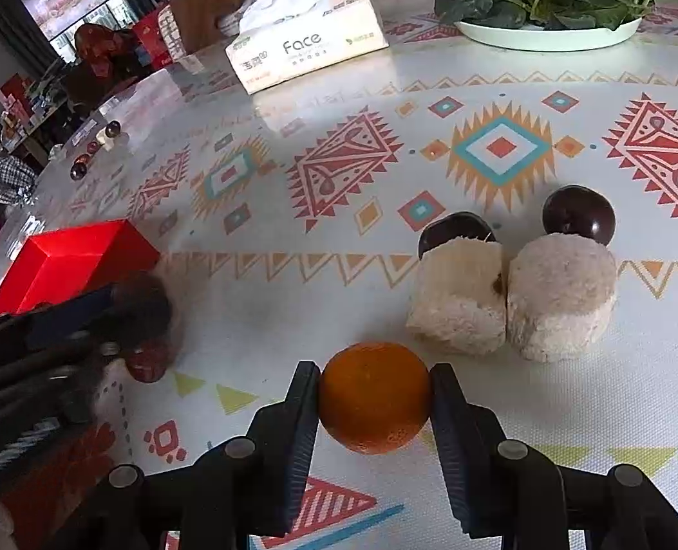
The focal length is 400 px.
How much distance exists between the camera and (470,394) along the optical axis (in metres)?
0.122

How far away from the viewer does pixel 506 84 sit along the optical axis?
21.4cm

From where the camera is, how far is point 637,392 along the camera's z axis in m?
0.096

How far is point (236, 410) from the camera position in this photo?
0.154 metres

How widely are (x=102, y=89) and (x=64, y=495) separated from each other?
378.4 centimetres

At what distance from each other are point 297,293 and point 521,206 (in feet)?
0.352

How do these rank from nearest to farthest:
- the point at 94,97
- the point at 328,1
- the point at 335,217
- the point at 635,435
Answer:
the point at 635,435 → the point at 335,217 → the point at 328,1 → the point at 94,97

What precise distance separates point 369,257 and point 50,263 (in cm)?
35.6

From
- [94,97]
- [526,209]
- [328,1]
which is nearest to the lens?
[526,209]

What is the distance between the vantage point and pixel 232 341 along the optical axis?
0.580 ft

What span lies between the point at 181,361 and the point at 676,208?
0.790 feet

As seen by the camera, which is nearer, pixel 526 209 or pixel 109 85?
pixel 526 209

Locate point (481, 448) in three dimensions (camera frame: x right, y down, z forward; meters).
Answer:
(0.031, 0.039, 0.078)

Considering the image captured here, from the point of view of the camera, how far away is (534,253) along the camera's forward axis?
0.352ft

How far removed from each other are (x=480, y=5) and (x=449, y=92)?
88 millimetres

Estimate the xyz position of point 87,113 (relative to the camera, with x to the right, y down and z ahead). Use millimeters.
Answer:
(-2269, -1414, 2795)

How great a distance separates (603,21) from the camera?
17.6cm

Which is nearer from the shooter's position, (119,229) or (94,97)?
(119,229)

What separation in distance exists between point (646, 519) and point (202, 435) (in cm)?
15.9

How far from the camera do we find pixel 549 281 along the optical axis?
100 mm

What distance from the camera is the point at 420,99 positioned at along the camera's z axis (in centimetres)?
23.6

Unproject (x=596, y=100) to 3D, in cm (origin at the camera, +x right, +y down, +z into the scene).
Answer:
(14.7, -10.2, 17.7)

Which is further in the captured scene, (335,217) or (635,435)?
(335,217)
